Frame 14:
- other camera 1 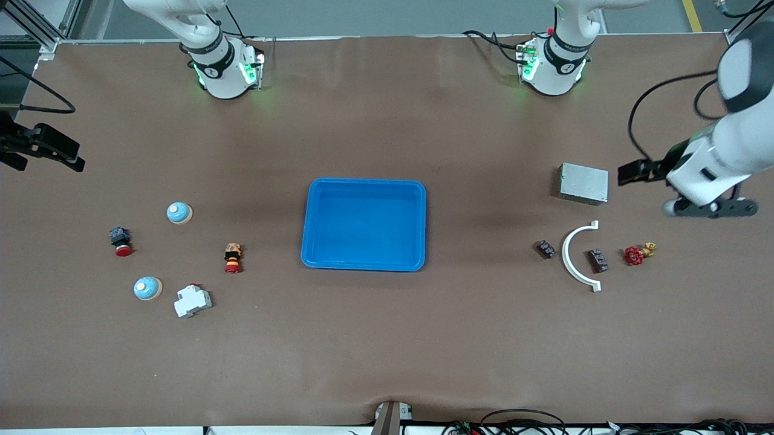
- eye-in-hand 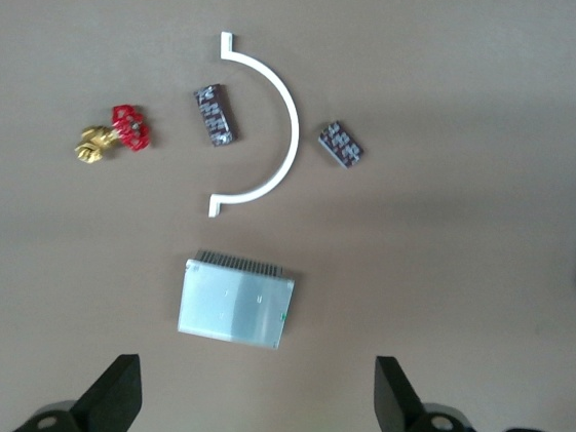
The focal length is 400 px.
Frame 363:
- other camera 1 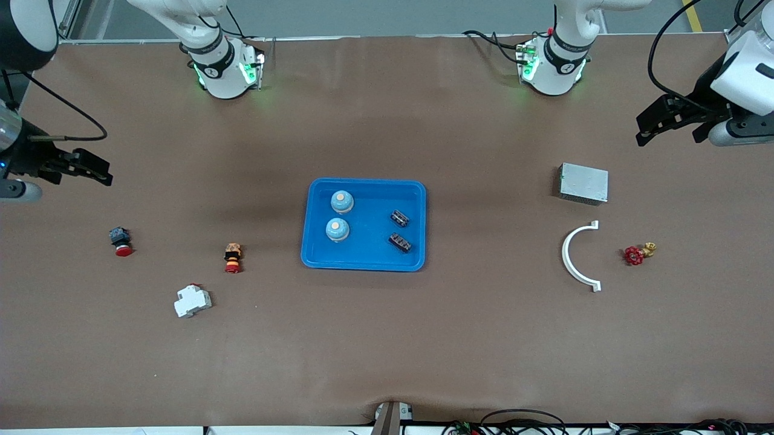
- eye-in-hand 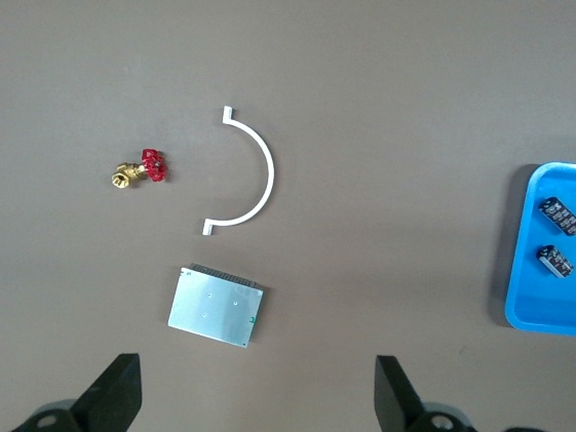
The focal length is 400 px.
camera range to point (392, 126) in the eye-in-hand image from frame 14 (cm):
45.5
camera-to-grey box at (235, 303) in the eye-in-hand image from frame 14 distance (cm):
48.1
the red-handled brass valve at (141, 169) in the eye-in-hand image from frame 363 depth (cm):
59.6
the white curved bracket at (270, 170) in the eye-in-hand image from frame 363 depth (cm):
61.0
